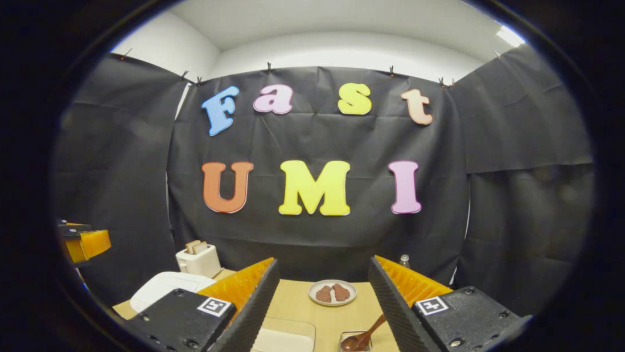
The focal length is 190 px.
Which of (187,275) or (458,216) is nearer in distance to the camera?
(187,275)

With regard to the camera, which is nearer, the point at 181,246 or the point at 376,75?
the point at 181,246

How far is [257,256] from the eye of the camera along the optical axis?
873mm

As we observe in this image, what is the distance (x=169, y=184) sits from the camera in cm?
80.5

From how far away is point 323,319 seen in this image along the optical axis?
450mm

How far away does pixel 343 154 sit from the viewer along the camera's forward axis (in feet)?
3.195

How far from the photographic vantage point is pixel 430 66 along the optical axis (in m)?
1.111

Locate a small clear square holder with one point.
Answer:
(354, 349)

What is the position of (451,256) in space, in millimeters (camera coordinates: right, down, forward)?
(851, 540, 776)

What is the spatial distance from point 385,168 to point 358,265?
608mm

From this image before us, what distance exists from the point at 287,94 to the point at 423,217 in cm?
115.6

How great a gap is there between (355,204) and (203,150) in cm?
91.3

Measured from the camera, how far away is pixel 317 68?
1.083 meters

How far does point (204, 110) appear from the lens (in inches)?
36.34

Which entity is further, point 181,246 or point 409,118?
point 409,118

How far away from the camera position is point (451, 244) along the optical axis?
79.2 cm

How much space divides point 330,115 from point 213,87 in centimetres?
80.9

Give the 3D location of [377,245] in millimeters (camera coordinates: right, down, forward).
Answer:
(335, 405, 851)
